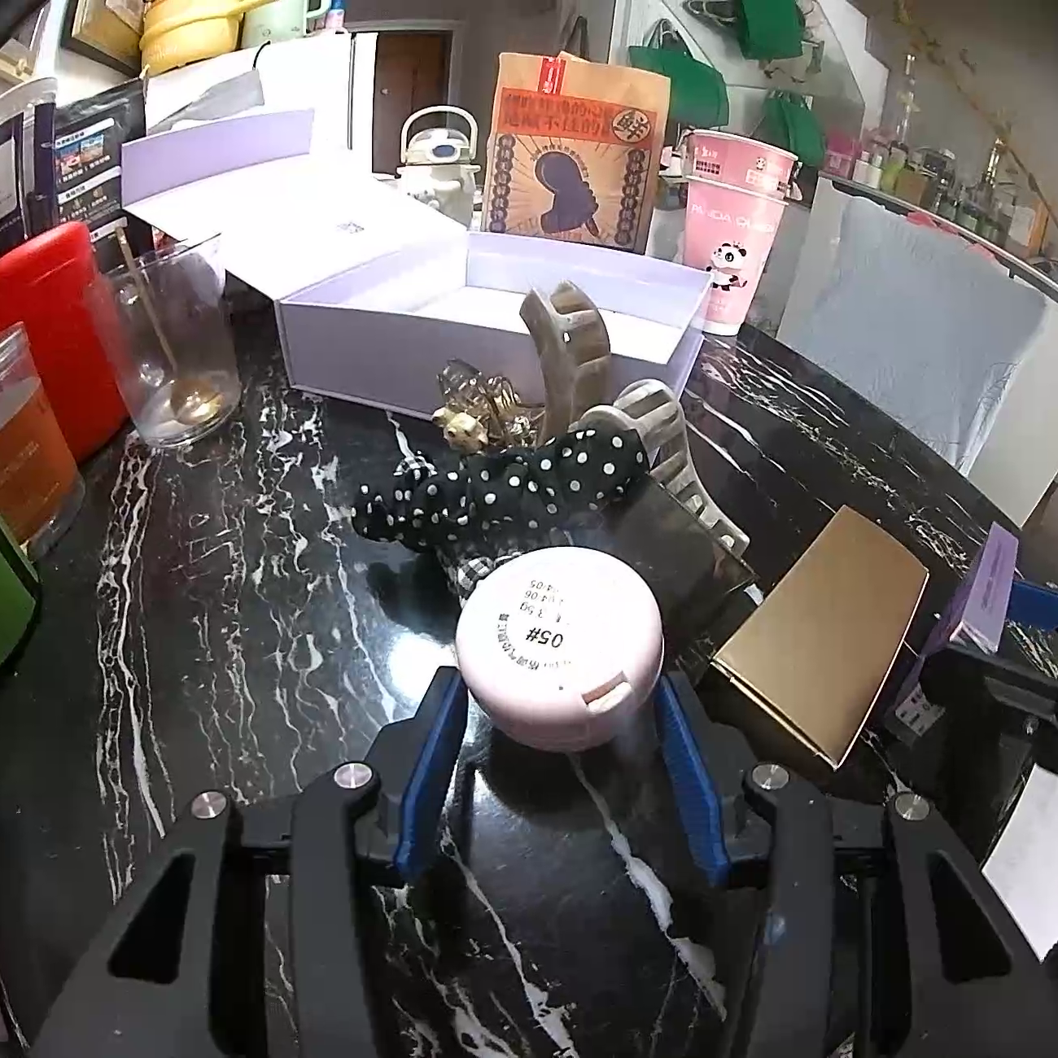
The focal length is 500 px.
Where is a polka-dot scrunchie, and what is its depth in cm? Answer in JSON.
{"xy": [524, 490], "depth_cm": 14.3}
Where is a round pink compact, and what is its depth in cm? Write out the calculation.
Position in the image: (560, 637)
Endpoints: (482, 708), (646, 583)
Size in the image = √((646 − 482)² + (708 − 583)²) = 206 px
Actual size ≈ 4.9 cm
Depth = focal length × actual size ÷ size in the image = 500 × 4.9 ÷ 206 = 11.9 cm
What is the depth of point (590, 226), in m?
0.383
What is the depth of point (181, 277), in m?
0.165
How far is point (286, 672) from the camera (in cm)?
14.3
